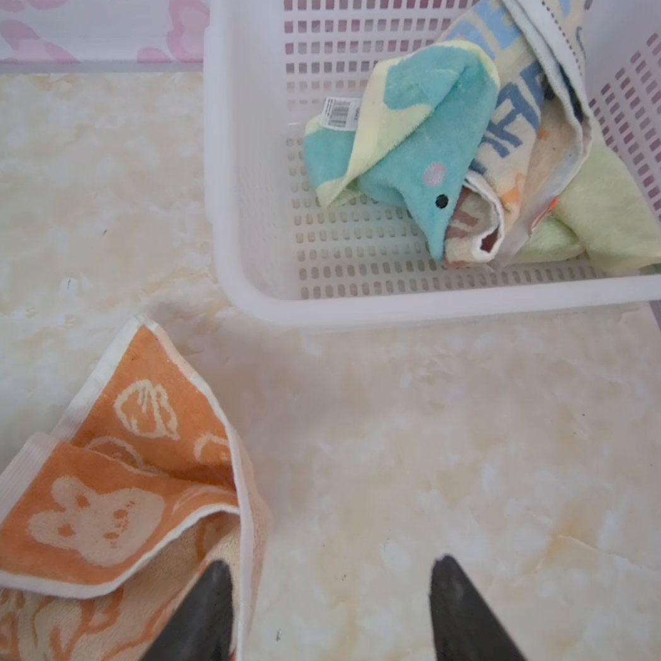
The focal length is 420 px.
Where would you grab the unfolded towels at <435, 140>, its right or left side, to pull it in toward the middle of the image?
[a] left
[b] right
[a]
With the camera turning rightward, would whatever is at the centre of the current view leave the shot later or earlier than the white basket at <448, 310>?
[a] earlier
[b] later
[a]
